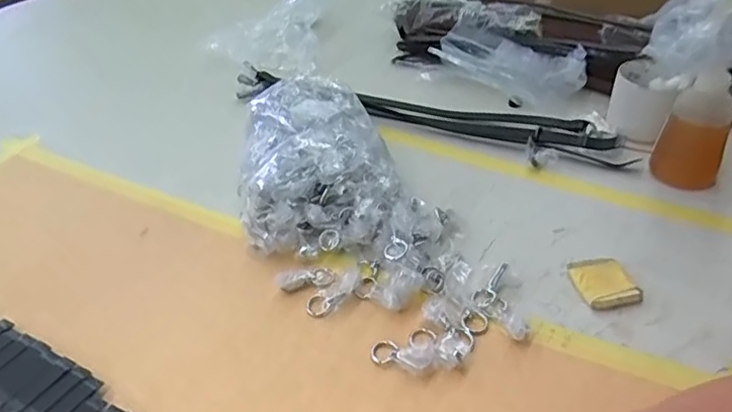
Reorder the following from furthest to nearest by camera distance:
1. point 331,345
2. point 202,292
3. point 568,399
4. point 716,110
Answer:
point 716,110 > point 202,292 > point 331,345 > point 568,399

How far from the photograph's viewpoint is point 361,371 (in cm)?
44.1

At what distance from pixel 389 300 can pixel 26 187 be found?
1.469 ft

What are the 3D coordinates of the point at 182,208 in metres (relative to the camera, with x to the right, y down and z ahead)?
(-0.194, 0.003, 0.602)

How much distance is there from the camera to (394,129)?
70.6cm

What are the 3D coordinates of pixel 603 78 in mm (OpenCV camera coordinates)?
(313, -169, 752)

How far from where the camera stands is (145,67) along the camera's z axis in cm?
86.1

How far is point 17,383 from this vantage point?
0.426 meters

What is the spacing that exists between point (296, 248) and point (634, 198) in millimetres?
356

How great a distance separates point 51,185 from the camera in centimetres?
64.4

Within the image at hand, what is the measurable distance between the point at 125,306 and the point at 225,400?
145 mm

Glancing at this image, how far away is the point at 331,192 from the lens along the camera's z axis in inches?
21.58

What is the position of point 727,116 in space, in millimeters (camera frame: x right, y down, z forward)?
(382, -94, 601)

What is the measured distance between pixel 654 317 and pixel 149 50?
75.6 centimetres

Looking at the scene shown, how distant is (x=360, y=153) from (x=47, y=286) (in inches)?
12.59

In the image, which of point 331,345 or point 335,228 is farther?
point 335,228

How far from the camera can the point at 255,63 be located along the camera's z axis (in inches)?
34.12

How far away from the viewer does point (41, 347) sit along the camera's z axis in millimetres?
452

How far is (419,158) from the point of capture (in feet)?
2.191

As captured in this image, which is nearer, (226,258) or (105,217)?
(226,258)

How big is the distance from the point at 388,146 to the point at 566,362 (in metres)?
0.328

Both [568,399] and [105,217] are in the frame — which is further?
[105,217]

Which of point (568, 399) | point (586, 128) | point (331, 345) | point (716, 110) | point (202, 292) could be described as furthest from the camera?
point (586, 128)
